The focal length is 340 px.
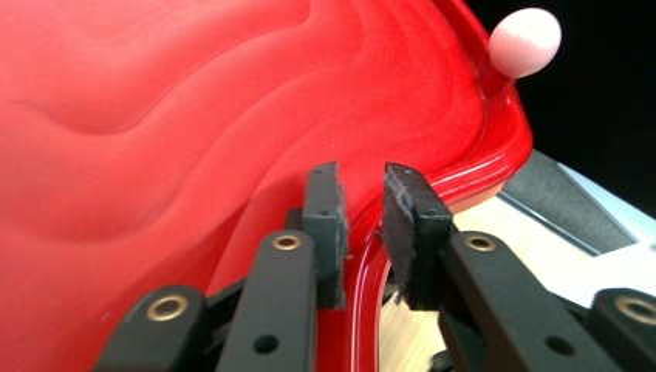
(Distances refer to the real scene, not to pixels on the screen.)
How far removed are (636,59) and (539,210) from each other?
0.562 metres

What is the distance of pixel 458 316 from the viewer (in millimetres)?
73

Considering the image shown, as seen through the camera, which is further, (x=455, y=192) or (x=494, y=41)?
(x=494, y=41)

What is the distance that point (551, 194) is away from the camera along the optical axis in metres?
1.328

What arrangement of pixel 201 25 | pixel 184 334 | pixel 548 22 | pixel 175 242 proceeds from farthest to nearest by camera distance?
1. pixel 548 22
2. pixel 201 25
3. pixel 175 242
4. pixel 184 334

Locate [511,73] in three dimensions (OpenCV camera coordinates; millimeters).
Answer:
(93, -56, 167)

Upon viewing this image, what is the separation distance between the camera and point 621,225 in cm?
121.2

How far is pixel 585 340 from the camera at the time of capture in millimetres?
48

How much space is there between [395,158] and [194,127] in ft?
0.260

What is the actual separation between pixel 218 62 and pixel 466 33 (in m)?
0.137

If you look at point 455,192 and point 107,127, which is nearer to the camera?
point 107,127

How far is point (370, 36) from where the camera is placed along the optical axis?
0.519 feet

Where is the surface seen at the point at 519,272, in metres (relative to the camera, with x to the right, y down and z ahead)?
(0.036, 0.016, 0.062)

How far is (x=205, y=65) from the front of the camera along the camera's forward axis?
0.387ft

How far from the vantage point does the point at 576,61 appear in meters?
1.069

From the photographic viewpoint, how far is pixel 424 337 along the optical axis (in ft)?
1.348

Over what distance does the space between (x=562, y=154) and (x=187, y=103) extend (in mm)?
1534
